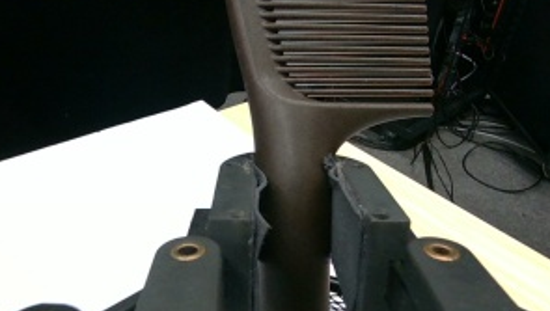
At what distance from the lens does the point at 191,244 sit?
0.070 metres

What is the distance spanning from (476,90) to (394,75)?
183.1 centimetres

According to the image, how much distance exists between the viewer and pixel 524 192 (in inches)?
54.56

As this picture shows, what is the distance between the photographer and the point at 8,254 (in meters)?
0.265

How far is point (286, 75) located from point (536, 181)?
1.619m

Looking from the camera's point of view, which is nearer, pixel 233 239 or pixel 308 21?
pixel 233 239

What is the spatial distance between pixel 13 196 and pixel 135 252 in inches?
4.82

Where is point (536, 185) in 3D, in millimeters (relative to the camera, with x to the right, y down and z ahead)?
(895, 104, 1420)

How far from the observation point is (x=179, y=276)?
6.2 centimetres

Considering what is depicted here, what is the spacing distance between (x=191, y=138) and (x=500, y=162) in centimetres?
145.1

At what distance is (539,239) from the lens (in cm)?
121.2

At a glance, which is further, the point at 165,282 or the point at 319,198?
the point at 319,198

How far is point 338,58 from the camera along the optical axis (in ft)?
0.333

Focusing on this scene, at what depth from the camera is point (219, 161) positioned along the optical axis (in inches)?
14.48

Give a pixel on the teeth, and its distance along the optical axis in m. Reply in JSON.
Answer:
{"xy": [347, 17], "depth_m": 0.102}

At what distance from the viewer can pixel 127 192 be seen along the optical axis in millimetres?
325

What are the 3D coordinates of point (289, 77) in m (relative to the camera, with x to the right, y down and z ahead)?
(0.003, -0.019, 0.100)

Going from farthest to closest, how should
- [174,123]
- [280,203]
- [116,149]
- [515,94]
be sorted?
[515,94] > [174,123] > [116,149] > [280,203]
